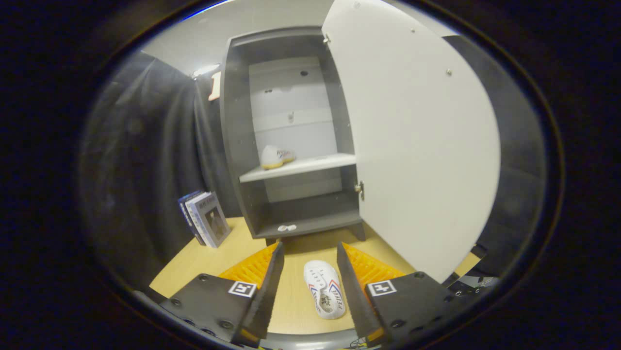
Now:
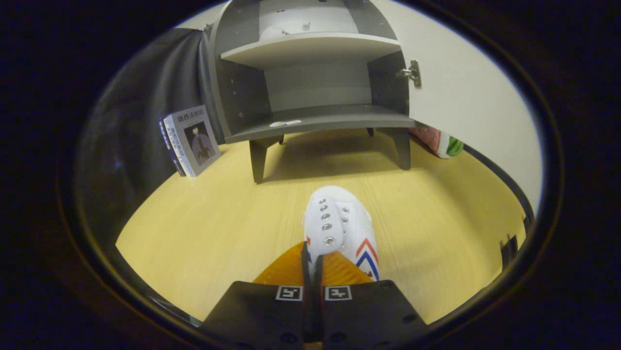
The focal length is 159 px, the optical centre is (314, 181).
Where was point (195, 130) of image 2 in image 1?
[211, 214]
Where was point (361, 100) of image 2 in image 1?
[334, 189]
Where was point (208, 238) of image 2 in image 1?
hidden
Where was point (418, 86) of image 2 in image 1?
[363, 200]
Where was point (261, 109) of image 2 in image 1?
[262, 201]
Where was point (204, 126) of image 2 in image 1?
[217, 210]
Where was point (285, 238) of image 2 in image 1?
[297, 289]
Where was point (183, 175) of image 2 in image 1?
[203, 245]
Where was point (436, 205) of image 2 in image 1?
[383, 262]
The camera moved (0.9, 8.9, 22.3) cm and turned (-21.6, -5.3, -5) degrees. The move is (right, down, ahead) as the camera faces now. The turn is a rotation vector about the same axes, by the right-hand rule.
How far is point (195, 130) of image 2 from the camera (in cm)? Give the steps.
Same point in image 1: (211, 214)
Lens distortion: too large to triangulate
Depth ≈ 39.7 cm
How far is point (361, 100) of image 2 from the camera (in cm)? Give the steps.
Same point in image 1: (334, 189)
Lens distortion: too large to triangulate
Depth ≈ 41.7 cm
